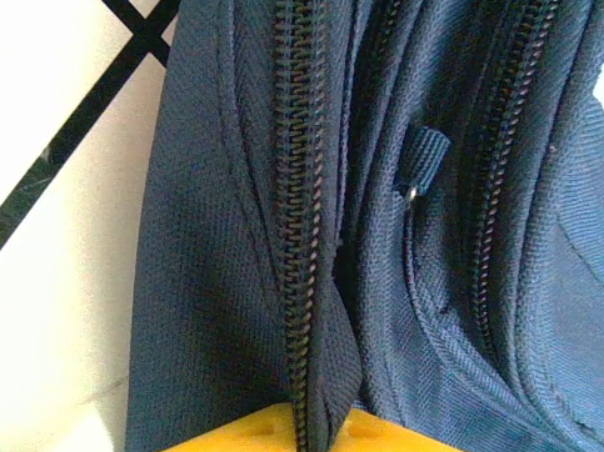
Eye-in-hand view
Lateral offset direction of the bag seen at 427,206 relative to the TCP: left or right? Right, I think.
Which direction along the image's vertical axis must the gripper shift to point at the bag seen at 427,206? Shift up.
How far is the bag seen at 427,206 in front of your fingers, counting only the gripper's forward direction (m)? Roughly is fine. Something like 0.03 m.
